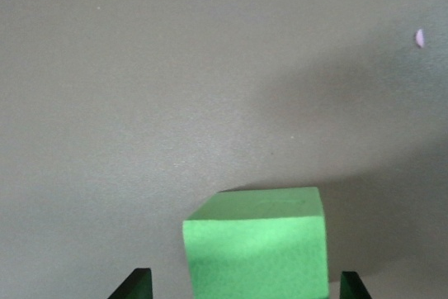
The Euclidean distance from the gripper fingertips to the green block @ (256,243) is 45 millimetres.
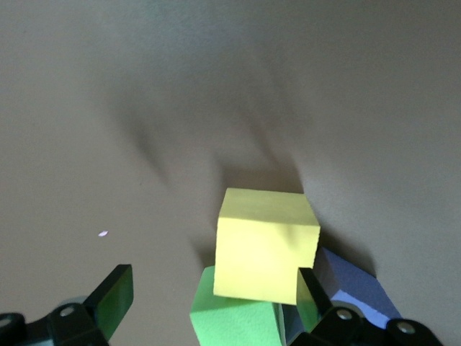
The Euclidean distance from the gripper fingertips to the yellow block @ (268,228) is 46 millimetres.
